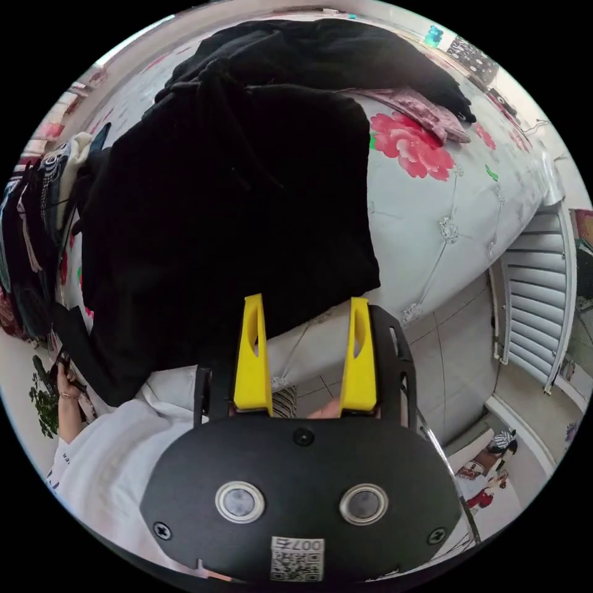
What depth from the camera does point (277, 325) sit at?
0.19 meters

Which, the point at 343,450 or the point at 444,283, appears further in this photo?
the point at 444,283

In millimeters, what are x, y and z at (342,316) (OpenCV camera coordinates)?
(50, 17, 188)

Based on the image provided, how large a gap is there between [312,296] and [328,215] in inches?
3.35

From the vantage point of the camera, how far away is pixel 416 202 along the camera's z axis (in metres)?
0.15

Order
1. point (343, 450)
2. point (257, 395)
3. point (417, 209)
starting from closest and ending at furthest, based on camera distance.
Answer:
point (343, 450) → point (257, 395) → point (417, 209)

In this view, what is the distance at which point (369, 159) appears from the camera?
0.15 m

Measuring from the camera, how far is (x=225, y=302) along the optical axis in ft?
0.59

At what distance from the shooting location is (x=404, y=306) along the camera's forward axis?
178 millimetres

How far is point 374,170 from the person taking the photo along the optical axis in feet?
0.51

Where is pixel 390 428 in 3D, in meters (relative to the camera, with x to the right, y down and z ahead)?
(0.031, 0.042, 0.043)

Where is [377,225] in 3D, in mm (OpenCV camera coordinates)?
(86, -82, 165)

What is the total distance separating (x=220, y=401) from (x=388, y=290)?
0.18 m

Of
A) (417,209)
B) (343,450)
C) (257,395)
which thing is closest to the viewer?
(343,450)

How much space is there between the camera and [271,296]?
0.587 ft

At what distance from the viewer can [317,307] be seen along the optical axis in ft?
0.60

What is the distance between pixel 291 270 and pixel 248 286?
48 mm

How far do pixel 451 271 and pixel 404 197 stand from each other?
107mm

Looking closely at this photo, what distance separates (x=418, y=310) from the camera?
178 millimetres

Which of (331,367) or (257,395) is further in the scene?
(331,367)

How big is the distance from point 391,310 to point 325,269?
0.09 metres

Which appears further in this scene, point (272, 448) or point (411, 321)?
point (411, 321)
